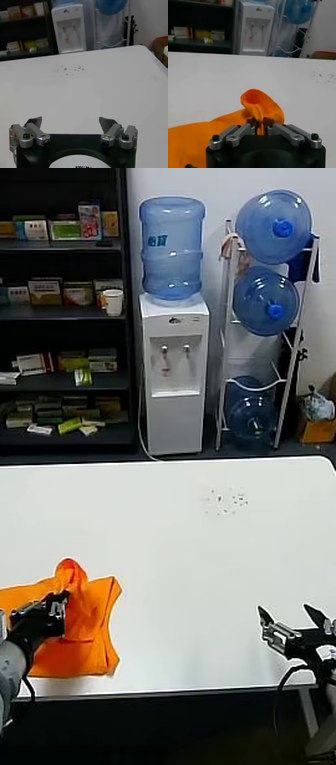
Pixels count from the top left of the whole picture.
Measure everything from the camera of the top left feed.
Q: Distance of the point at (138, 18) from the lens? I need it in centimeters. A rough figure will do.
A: 180 cm.
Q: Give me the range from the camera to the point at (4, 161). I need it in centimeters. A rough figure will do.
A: 29 cm.
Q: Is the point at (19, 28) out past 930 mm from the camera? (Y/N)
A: Y.
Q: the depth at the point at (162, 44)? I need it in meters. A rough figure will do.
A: 1.89 m.
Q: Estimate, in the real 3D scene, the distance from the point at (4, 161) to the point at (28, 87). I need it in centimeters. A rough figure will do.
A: 26 cm.
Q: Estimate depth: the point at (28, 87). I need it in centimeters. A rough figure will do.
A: 50 cm.
